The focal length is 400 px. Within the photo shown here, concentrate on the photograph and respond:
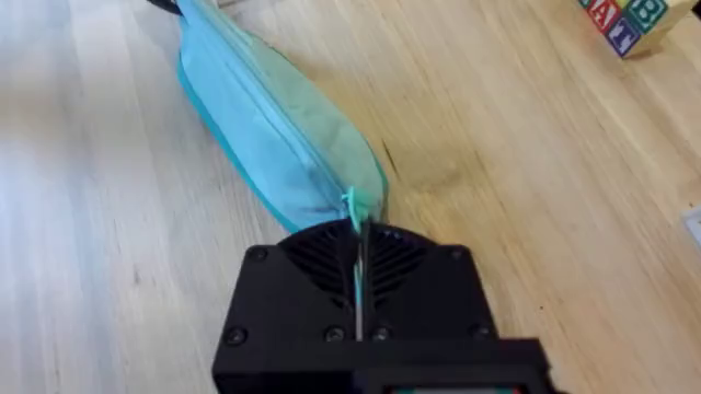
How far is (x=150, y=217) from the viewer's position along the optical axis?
31.0 cm

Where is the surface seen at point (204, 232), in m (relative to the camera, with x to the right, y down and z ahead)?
(-0.115, 0.031, 0.305)

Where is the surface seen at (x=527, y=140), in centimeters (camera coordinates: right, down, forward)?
(13.9, -4.1, 32.4)

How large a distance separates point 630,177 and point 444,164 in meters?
0.14

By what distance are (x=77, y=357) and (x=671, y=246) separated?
0.43 metres

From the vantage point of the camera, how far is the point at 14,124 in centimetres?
34.5

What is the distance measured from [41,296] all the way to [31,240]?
1.82 inches

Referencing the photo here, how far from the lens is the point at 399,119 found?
0.34m

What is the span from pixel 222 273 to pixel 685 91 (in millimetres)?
403

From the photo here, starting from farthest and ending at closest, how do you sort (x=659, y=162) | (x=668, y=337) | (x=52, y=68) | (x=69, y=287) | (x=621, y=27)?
1. (x=52, y=68)
2. (x=621, y=27)
3. (x=659, y=162)
4. (x=69, y=287)
5. (x=668, y=337)

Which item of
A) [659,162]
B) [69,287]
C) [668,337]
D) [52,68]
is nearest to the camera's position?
[668,337]

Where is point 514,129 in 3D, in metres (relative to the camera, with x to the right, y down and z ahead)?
(0.130, -0.051, 0.328)

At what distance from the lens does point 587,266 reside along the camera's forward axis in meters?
0.29

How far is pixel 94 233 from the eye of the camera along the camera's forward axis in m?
0.31

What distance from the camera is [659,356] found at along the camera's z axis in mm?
264

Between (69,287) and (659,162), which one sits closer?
(69,287)

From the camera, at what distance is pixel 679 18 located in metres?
0.32

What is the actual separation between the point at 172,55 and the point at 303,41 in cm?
12.1

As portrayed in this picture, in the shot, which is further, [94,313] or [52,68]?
[52,68]

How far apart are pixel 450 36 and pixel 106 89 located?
1.021 feet

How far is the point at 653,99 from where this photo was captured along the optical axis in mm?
335

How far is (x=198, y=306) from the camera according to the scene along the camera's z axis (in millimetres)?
285

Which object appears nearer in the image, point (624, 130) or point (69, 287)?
point (69, 287)
